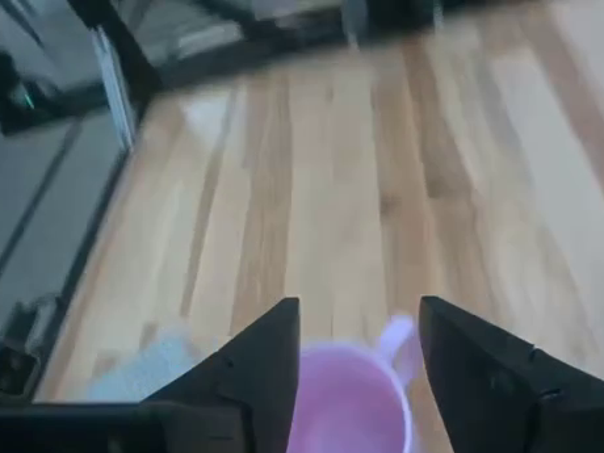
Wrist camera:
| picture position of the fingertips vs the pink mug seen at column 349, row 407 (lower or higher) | higher |
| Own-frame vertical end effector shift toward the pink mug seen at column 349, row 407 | down |
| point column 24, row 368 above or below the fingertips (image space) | below |
